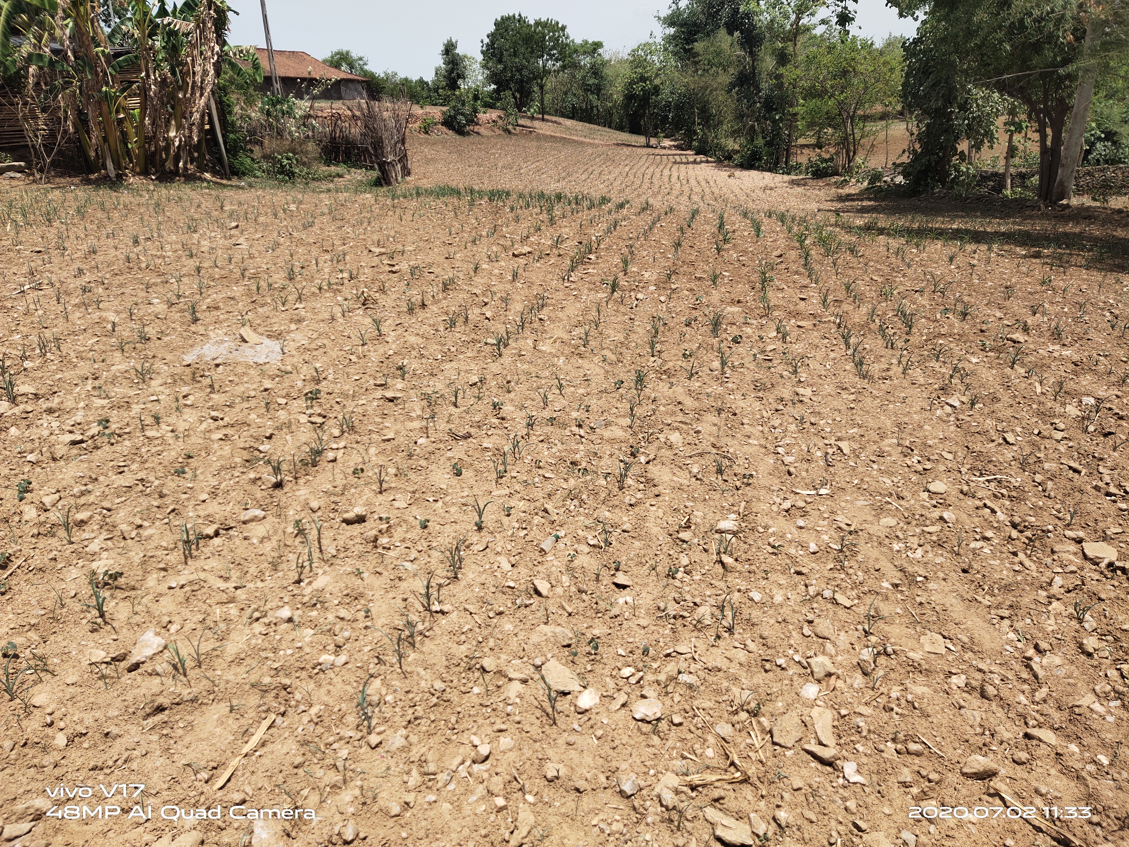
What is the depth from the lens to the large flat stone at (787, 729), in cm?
294.7
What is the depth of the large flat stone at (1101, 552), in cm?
383.8
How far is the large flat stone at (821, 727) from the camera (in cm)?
295.5
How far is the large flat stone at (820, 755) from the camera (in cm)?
283.4
